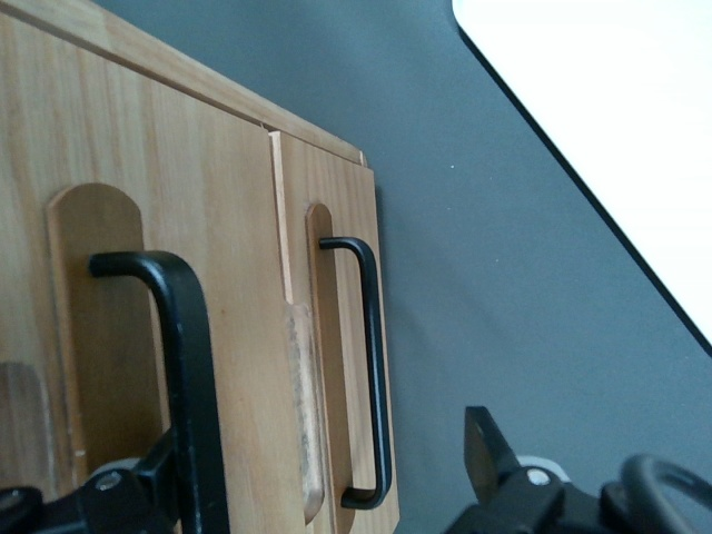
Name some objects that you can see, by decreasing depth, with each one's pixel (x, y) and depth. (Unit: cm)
white board: [622, 89], 31.0 cm
wooden cabinet: [221, 178], 19.1 cm

